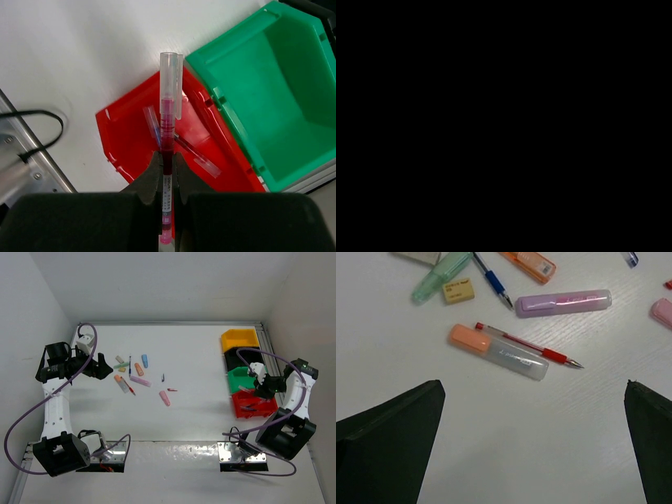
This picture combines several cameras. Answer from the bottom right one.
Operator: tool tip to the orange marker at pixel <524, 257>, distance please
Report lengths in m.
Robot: Approximately 0.268 meters.
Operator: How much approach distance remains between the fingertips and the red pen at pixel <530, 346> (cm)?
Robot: Still 16.4 centimeters.
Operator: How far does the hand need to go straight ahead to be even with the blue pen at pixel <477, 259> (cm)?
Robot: 24.4 centimeters along the approach axis.
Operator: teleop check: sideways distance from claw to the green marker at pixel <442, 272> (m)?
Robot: That's 0.107 meters left.
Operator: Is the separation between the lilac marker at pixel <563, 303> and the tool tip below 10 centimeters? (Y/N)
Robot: N
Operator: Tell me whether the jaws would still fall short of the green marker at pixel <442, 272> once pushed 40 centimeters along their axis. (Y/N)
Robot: N
